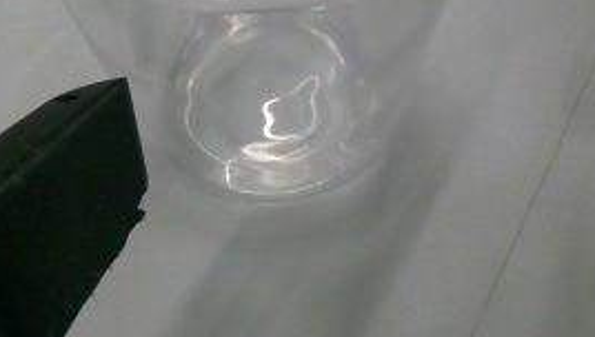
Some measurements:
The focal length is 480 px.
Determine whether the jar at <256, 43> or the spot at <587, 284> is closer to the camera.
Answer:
The spot at <587, 284>.
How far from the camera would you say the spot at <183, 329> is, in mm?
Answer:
134mm.
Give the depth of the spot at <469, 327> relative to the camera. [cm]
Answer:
13.2cm.
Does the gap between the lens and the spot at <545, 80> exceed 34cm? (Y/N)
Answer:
N.
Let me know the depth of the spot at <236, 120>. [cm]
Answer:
16.1cm.
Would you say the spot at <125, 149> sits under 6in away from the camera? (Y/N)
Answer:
Y.
